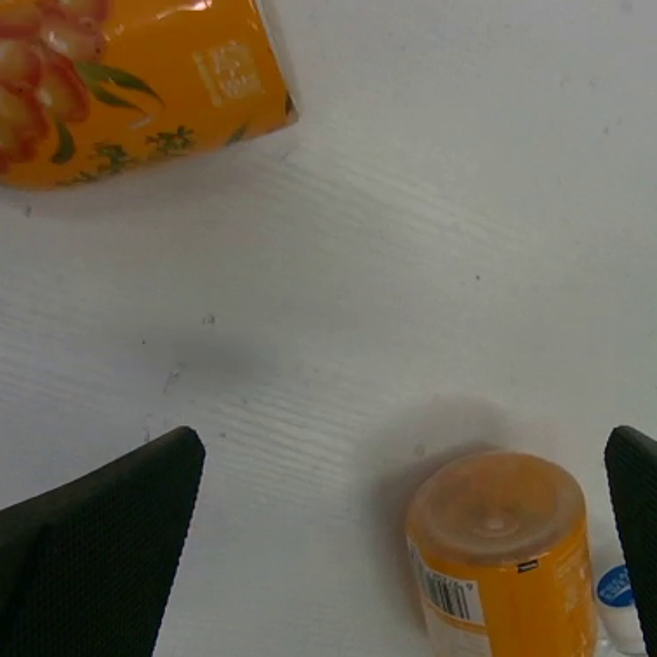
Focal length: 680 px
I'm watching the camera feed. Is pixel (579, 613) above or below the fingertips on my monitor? Below
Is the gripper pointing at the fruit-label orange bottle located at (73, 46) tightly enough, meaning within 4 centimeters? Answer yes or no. No
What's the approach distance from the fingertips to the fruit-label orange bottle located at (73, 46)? About 6.3 centimeters
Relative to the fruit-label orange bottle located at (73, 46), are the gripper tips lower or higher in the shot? Lower
